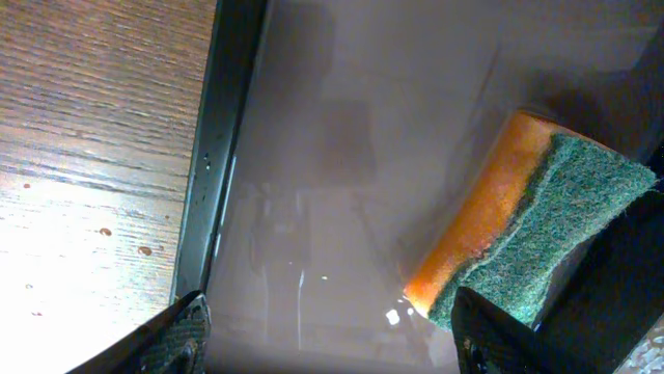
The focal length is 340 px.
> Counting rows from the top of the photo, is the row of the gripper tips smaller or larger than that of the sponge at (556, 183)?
The row number is larger for the gripper tips.
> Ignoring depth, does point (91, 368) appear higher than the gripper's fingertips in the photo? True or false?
False.
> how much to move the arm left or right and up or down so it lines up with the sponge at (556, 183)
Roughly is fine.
You point straight at the sponge at (556, 183) after moving 0.08 m to the right and 0.02 m up.
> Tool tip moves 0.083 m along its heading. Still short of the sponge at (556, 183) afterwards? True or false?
false
